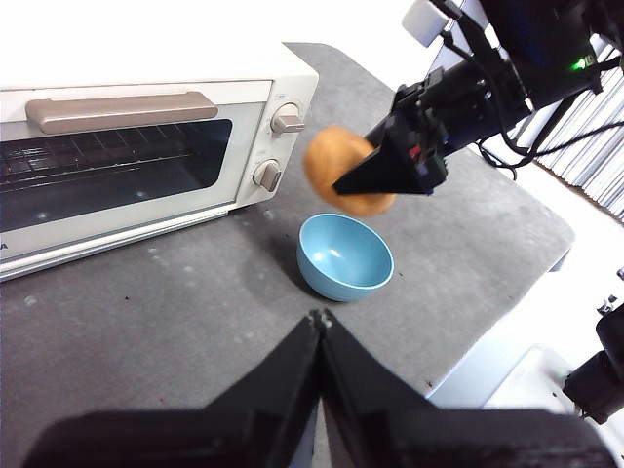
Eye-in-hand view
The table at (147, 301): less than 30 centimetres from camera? No.
